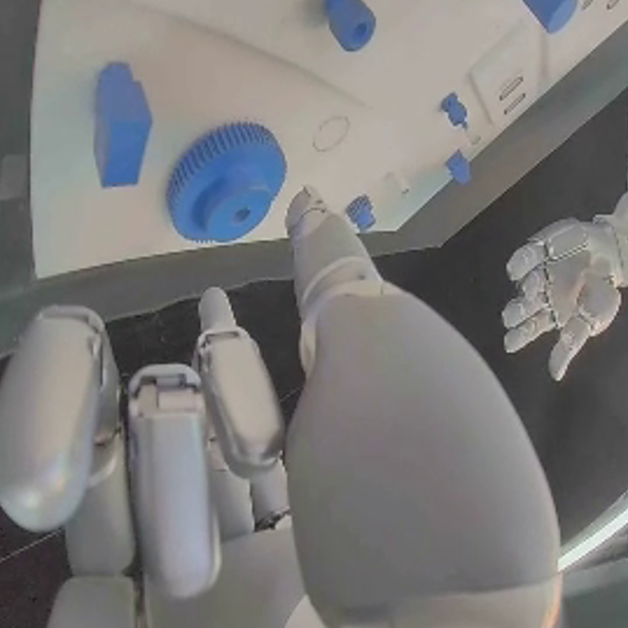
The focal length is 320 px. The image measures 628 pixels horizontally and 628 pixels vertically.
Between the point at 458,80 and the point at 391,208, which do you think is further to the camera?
the point at 391,208

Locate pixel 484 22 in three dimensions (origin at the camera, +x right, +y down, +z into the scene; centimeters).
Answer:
(9.9, -13.8, 14.0)

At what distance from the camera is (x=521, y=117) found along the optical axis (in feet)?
0.97

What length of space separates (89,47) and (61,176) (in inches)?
1.77

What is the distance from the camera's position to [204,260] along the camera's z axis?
0.22 metres

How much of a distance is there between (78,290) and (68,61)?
0.386 feet

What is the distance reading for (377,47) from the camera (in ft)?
0.38

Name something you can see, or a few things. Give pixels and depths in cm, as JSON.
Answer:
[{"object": "small blue block", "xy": [122, 122], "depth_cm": 6.9}, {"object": "gear", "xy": [225, 180], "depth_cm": 13.0}]

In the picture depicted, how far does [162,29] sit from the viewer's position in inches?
2.99

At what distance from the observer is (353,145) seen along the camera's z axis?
194mm

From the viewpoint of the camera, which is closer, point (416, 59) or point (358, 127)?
point (416, 59)

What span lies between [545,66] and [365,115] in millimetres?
192

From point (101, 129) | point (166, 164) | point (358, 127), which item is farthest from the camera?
point (358, 127)

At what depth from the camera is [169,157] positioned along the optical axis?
12.1cm

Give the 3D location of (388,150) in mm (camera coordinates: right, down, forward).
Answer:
(56, -98, 222)

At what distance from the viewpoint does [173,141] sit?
0.12m

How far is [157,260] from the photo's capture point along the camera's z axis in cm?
18.0

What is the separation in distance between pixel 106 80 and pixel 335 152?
141 mm
